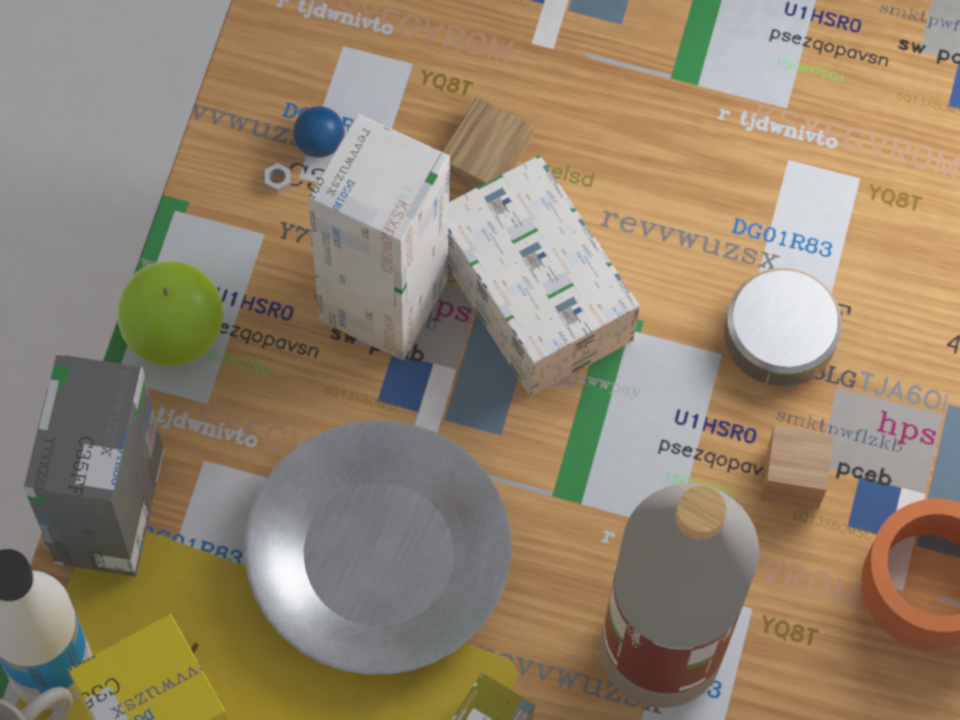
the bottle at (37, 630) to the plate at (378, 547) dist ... 0.29m
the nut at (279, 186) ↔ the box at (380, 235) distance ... 0.25m
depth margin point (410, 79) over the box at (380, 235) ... 0.28m
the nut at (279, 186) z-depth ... 2.09m
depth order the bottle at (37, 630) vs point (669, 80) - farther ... Point (669, 80)
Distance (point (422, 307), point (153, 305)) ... 0.20m
